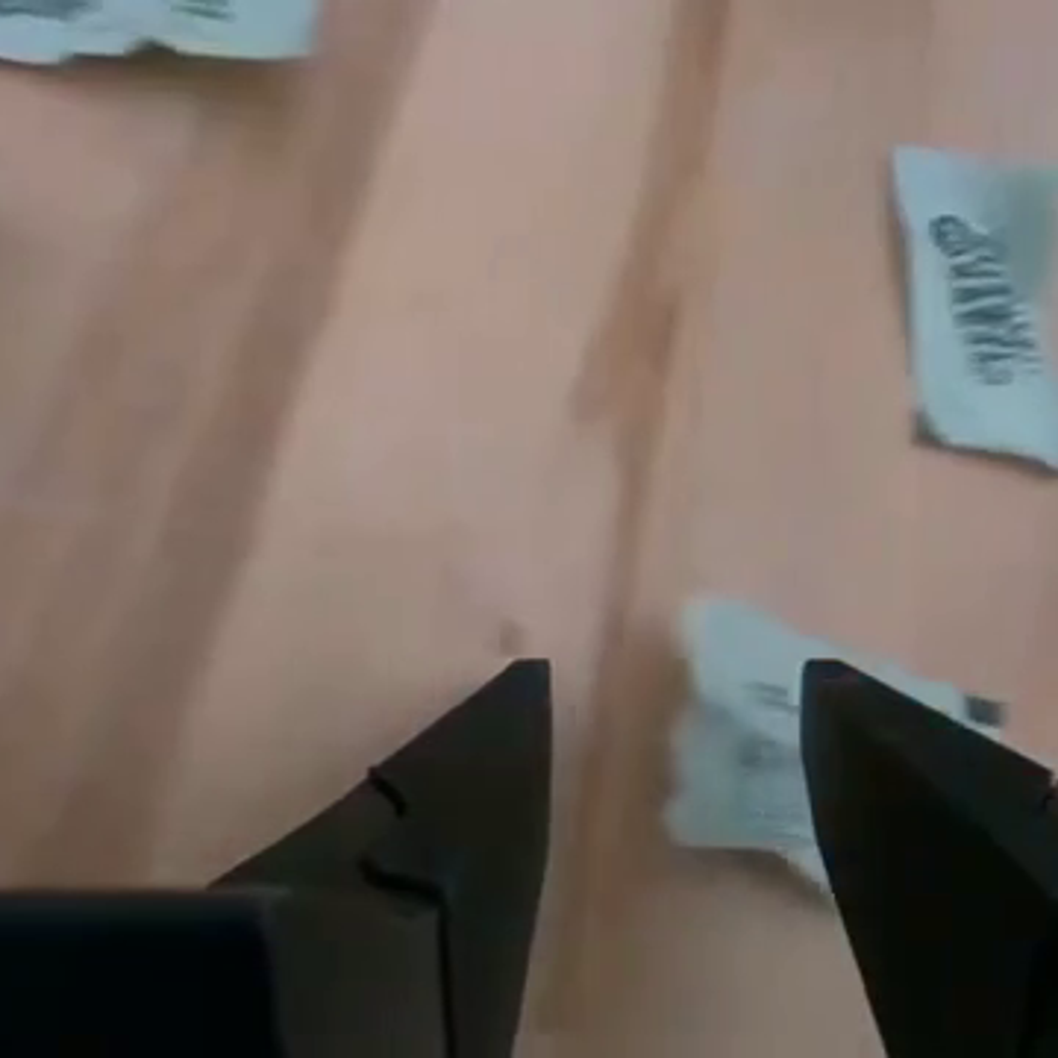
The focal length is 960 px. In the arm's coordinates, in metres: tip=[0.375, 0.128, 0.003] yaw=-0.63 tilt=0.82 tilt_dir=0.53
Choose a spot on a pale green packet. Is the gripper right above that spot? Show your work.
Pale green packet: pixel (977, 207)
Going straight down, the gripper lands at: (630, 712)
Offset right in the image ≈ 0.074 m
Offset up in the image ≈ 0.101 m
Image right, in the arm's axes = (cos(yaw), sin(yaw)) = (cos(-0.63), sin(-0.63)) = (0.808, -0.589)
Image up, in the arm's axes = (-sin(yaw), cos(yaw)) = (0.589, 0.808)
Move = offset right · image right + offset up · image up = 0.074 · (0.808, -0.589) + 0.101 · (0.589, 0.808) = (0.119, 0.038) m
Target = tip + move = (0.375, 0.128) + (0.119, 0.038) = (0.494, 0.166) m
Length of the move = √(0.119² + 0.038²) = 0.125 m
Lined up (within 0.02 m)? 0.125 ≥ 0.02, so no
